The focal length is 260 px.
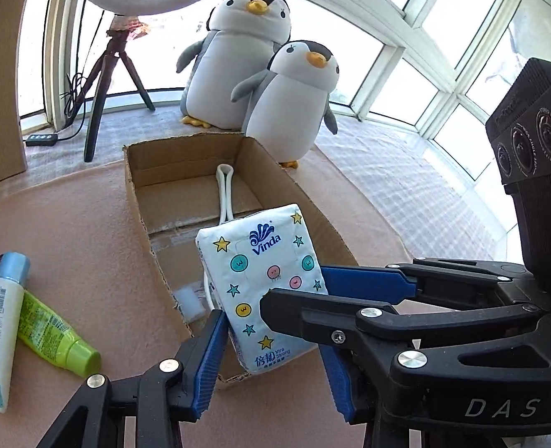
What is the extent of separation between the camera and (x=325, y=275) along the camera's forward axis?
126mm

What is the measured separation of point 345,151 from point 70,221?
1.851 ft

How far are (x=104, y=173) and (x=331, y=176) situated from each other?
37.7 cm

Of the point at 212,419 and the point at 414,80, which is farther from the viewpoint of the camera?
the point at 414,80

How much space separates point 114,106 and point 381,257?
1.776 feet

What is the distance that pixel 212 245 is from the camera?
10.2 centimetres

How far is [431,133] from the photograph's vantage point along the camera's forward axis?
4.123ft

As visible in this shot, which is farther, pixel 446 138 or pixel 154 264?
pixel 446 138

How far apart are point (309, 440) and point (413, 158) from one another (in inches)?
36.17

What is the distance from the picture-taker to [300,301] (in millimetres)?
84

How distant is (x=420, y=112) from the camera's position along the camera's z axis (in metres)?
1.181

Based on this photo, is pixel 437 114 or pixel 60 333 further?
pixel 437 114

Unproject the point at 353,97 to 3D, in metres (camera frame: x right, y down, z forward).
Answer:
(0.280, -0.462, 0.818)

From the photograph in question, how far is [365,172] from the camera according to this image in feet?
1.777

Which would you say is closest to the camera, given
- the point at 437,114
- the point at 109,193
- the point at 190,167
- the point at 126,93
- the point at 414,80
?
the point at 109,193

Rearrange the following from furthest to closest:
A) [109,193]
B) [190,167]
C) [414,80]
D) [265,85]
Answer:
[414,80], [265,85], [190,167], [109,193]

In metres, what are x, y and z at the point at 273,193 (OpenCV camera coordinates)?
(-0.002, -0.037, 0.315)

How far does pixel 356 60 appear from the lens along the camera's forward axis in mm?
674

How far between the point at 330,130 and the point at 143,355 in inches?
16.11

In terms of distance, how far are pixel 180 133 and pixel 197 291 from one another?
29.6cm

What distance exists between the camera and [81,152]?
11.66 inches

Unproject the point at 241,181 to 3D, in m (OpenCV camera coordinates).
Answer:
(-0.047, -0.060, 0.351)

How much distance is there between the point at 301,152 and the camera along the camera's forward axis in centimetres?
40.8
